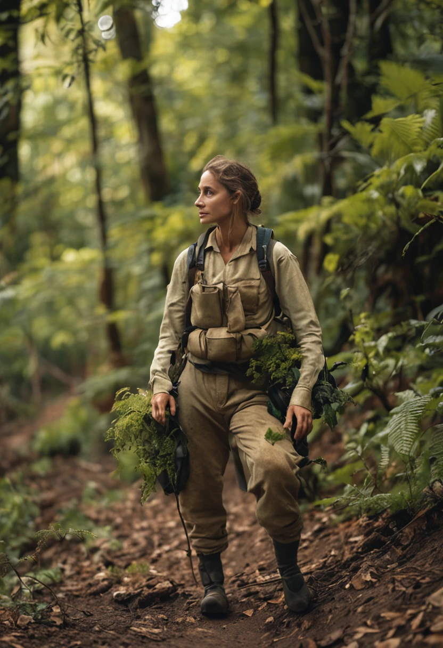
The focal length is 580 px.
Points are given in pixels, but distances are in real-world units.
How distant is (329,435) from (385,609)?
3.75 metres

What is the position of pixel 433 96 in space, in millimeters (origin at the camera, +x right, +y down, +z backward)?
(1769, -1898, -4855)

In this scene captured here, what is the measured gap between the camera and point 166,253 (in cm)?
808

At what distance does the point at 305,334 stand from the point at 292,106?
31.0 ft

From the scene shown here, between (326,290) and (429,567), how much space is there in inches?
131

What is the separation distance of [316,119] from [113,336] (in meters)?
4.73

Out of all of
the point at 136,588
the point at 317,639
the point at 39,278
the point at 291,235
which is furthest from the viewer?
the point at 39,278

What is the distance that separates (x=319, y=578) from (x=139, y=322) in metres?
7.18

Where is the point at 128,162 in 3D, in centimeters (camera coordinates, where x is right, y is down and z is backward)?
(-190, -328, -1184)

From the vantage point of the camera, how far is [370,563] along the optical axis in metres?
3.40

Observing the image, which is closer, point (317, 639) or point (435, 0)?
point (317, 639)

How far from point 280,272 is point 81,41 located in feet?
11.9

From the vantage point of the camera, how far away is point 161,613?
375 centimetres

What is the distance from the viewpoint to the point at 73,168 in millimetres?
14172

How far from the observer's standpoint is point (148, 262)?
923 centimetres

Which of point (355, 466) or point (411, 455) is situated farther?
point (355, 466)

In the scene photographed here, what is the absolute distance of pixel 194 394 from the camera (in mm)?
3648

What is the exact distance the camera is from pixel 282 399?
11.2ft

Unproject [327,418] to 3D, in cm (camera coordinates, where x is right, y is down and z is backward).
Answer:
(60, 53, -330)

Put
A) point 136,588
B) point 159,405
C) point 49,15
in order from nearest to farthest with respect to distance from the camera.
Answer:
point 159,405 < point 136,588 < point 49,15

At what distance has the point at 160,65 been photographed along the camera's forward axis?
1499 centimetres

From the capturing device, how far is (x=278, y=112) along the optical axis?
970 centimetres

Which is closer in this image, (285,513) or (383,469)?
(285,513)
